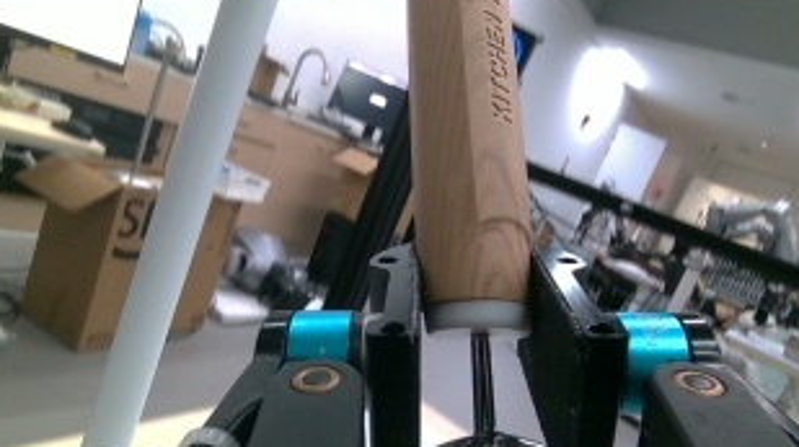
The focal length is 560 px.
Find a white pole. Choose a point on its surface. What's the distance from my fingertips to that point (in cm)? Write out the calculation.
Where the fingertips would meet: pixel (470, 302), depth ≈ 11.2 cm
White pole: pixel (143, 344), depth ≈ 23.0 cm
Ahead = object depth - fingertip depth = 23.0 - 11.2 = 11.8 cm
Right of the fingertips ≈ -12.4 cm
Down from the fingertips ≈ 2.5 cm
Distance = √(ahead² + right² + down²) = √(11.8² + (-12.4)² + 2.5²) = 17.3 cm
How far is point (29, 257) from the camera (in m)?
2.043
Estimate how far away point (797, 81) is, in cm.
500.0
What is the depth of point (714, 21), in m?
5.028
